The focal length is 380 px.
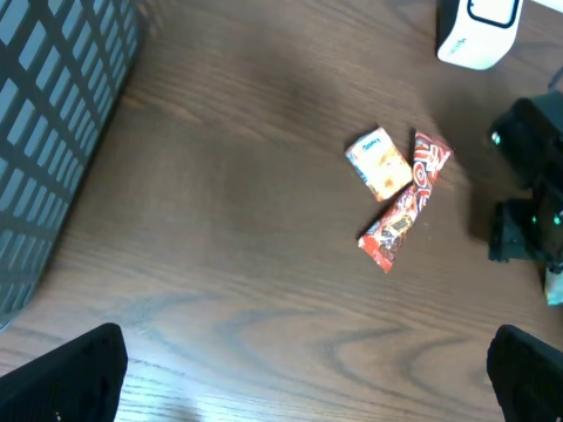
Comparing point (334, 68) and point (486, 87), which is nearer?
point (334, 68)

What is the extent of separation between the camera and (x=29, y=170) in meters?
0.253

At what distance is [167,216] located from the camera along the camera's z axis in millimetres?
414

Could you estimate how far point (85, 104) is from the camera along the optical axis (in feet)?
1.007

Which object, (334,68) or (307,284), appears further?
(334,68)

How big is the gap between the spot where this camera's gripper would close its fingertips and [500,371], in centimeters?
4.8

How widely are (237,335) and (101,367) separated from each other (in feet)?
1.084

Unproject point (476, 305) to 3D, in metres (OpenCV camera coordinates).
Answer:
(0.245, 0.118, 0.459)

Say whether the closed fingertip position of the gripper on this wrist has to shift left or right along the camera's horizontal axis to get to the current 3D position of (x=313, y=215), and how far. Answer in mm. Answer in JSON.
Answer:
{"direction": "right", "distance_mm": 33}

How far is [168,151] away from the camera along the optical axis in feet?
1.399

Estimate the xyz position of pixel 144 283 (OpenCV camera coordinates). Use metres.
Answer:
(-0.138, 0.074, 0.397)

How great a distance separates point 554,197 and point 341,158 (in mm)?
232

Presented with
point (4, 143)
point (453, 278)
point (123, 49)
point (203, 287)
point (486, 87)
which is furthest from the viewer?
point (486, 87)

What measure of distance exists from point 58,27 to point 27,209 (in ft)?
0.397

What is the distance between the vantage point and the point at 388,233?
17.64 inches

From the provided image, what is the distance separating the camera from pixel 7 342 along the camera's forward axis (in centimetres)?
36.7

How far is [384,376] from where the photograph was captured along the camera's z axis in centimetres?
42.3

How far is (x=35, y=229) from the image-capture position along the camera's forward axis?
0.297 metres

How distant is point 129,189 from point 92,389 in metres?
0.354

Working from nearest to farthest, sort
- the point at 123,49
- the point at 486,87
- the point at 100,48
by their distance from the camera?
the point at 100,48 → the point at 123,49 → the point at 486,87

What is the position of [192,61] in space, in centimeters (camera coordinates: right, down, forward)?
(-10.3, -17.5, 45.2)

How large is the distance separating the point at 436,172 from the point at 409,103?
9.9 cm

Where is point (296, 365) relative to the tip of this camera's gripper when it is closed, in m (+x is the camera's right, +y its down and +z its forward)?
(0.011, 0.132, 0.313)

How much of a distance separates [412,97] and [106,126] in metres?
0.375

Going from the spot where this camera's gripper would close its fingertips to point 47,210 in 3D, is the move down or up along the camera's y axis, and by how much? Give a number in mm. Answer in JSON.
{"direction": "up", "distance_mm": 34}

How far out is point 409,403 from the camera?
42.2cm

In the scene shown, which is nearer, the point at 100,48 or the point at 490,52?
the point at 100,48
